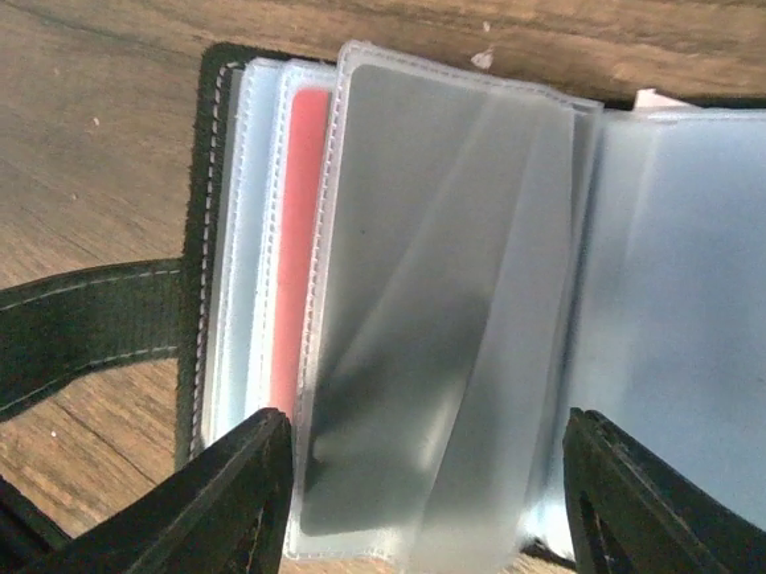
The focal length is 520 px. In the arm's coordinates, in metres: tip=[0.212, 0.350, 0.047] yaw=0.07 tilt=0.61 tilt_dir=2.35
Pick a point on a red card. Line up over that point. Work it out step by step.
Red card: pixel (310, 105)
Spot straight below the gripper: (437, 436)
Gap right in the picture ≈ -0.019 m
Gap up in the picture ≈ 0.061 m
Picture right, in the arm's axes = (cos(yaw), sin(yaw)) = (cos(0.07), sin(0.07)) = (0.998, 0.070)
Picture up, in the arm's axes = (-sin(yaw), cos(yaw)) = (-0.070, 0.998)
Move = gap right * picture right + gap up * picture up = -0.019 * (0.998, 0.070) + 0.061 * (-0.070, 0.998) = (-0.023, 0.060) m
Goal = tip + move = (0.212, 0.350) + (-0.023, 0.060) = (0.189, 0.410) m
Distance to move = sqrt((-0.023)^2 + 0.060^2) = 0.064 m
Lined up already (within 0.02 m)? 0.064 >= 0.02, so no
